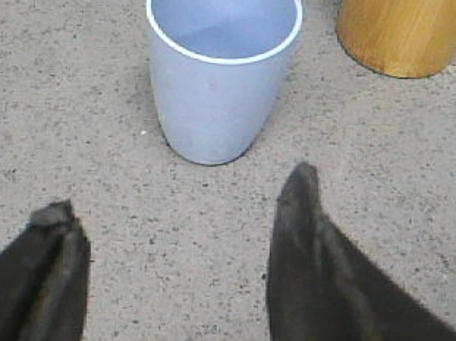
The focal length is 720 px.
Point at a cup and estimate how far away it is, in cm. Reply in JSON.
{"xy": [222, 10], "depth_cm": 40.4}
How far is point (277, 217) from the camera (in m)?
0.127
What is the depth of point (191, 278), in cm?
37.5
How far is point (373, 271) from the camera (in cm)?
9.5
